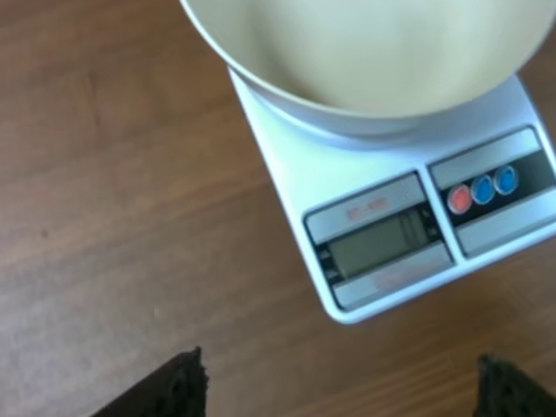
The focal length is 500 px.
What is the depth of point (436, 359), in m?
0.273
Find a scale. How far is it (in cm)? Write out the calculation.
Location: (416, 205)
Endpoints: (282, 202), (531, 100)
Size in pixels = √((531 − 282)² + (202 − 100)²) = 269 px
Real size ≈ 15.1 cm
Depth = focal length × real size / size in pixels = 500 × 15.1 / 269 = 28.1 cm
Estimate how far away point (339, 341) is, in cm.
27.1
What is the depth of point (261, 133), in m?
0.267
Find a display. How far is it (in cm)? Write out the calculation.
Location: (391, 237)
Endpoints: (334, 262), (422, 225)
Size in pixels = √((422 − 334)² + (262 − 225)²) = 95 px
Real size ≈ 5.1 cm
Depth = focal length × real size / size in pixels = 500 × 5.1 / 95 = 26.8 cm
